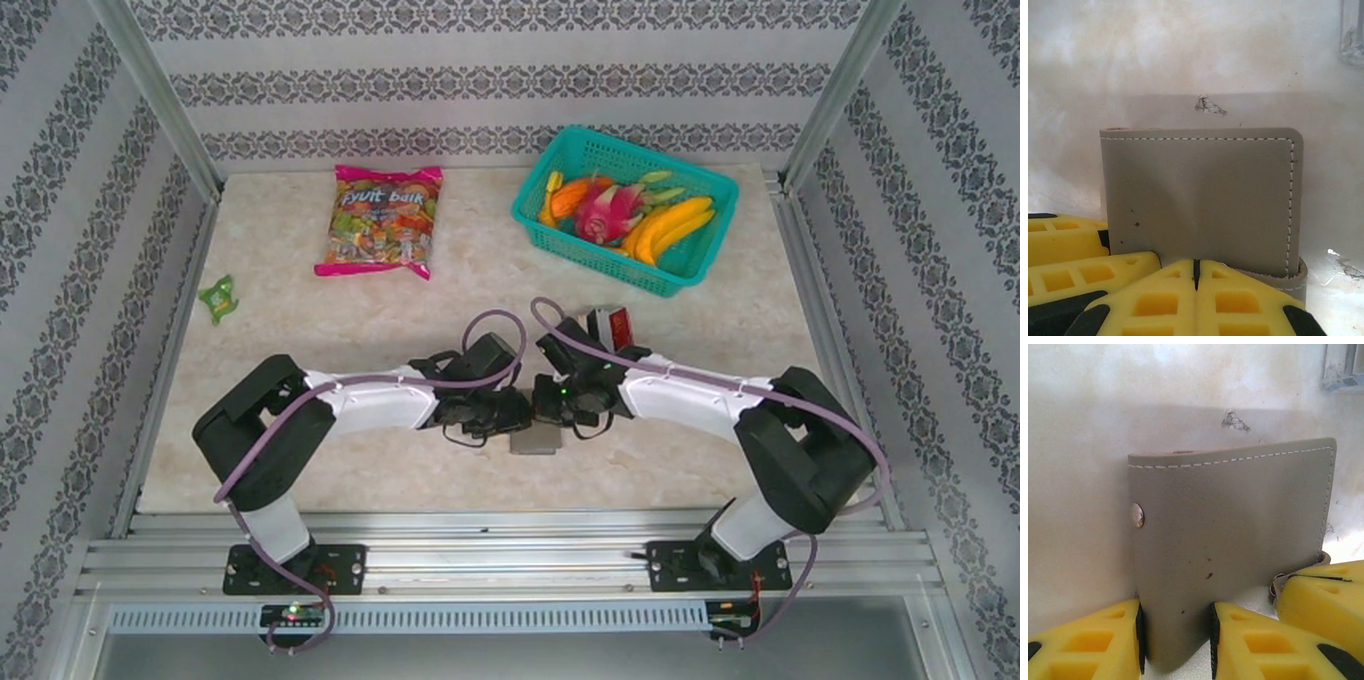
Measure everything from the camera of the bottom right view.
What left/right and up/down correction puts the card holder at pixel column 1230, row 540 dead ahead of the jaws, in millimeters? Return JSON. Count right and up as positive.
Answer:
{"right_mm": 16, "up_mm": 28}
